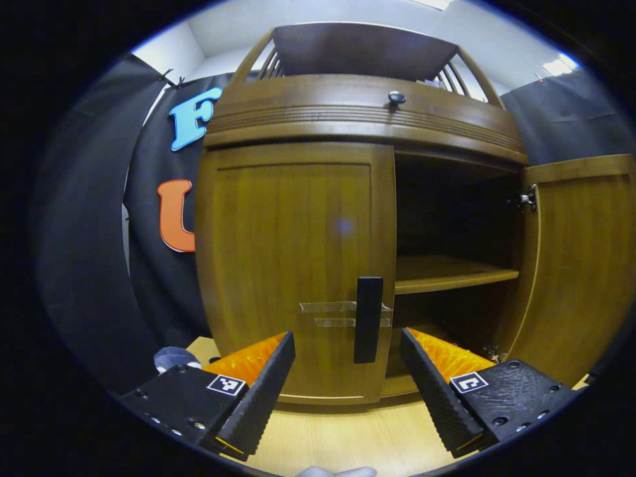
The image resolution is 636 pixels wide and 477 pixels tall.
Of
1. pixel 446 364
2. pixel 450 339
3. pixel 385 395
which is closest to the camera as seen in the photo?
pixel 446 364

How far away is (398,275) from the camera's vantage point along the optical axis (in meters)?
0.303

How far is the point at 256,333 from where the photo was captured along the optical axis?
266 mm

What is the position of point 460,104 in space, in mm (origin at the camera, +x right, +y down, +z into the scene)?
(219, -256, 219)

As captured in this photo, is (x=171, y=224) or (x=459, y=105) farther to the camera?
(x=171, y=224)

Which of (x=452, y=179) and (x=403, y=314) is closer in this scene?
(x=452, y=179)

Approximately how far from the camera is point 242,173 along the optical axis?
245 millimetres

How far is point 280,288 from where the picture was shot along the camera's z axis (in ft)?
0.844

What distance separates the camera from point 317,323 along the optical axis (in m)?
0.259

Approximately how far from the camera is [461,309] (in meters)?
0.424

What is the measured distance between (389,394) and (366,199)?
40.5 centimetres

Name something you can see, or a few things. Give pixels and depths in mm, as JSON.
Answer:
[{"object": "round knob", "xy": [397, 99], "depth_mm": 212}, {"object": "dark vertical handle", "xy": [368, 320], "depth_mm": 224}, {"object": "inner shelf", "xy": [452, 273], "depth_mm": 283}]

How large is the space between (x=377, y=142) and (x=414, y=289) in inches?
8.68

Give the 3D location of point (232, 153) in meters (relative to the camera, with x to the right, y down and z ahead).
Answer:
(-0.116, -0.125, 0.242)

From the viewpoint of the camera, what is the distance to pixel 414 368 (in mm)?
101

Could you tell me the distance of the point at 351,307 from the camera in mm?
253

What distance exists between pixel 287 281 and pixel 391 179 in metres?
0.192

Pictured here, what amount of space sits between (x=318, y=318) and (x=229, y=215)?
0.187 metres
